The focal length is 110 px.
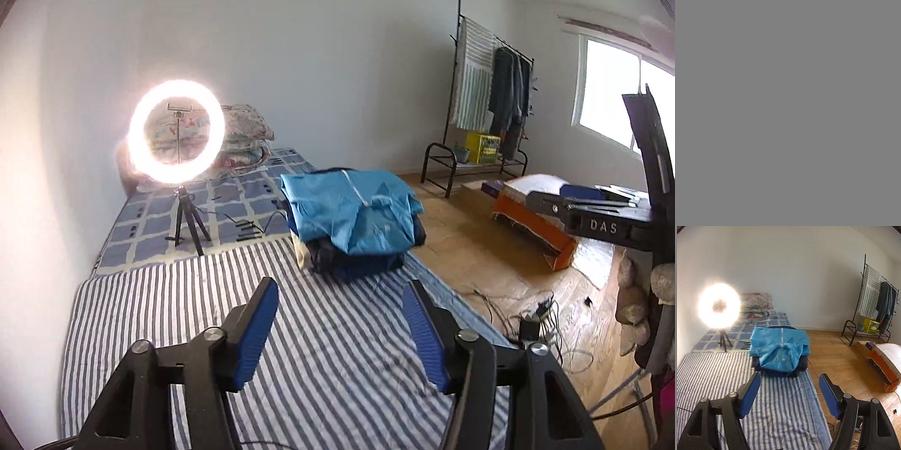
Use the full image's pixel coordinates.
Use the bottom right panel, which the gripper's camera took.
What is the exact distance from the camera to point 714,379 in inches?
21.43

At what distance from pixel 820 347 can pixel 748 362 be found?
1165 millimetres

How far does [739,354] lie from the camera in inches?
30.43

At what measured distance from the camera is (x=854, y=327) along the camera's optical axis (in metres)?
1.933

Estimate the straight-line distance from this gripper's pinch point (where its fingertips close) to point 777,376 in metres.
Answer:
0.514

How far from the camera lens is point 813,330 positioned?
207.5cm

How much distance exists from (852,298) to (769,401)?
7.481 feet

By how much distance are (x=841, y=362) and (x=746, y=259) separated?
2153mm

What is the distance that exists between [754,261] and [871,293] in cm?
225.7

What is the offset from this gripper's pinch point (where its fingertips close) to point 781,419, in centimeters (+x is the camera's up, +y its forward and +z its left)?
(-33.0, 24.6, 3.6)

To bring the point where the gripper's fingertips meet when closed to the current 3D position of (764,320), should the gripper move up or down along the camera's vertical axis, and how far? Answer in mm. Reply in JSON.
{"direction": "up", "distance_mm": 276}

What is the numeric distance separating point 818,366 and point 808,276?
142.7 cm

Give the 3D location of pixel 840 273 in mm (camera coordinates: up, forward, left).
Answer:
(1206, 1514, -945)

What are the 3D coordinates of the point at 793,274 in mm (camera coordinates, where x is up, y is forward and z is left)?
(1050, 1506, -68)

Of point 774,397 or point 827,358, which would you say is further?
point 827,358

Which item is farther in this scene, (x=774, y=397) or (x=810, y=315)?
(x=810, y=315)

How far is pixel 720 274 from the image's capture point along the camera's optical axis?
49.30 inches

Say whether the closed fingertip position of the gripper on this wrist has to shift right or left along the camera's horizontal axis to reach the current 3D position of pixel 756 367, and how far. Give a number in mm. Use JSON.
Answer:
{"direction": "left", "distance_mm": 178}

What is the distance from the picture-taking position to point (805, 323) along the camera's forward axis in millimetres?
2019

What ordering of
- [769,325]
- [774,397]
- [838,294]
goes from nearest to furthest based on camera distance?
[774,397] < [769,325] < [838,294]

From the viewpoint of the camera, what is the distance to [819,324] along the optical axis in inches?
81.42

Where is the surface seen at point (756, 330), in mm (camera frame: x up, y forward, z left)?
(50, 658, 208)

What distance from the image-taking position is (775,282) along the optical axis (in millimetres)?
1550

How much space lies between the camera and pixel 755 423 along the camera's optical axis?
1.118 ft

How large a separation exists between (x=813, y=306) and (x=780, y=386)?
64.54 inches

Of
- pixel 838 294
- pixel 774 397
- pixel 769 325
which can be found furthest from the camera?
pixel 838 294
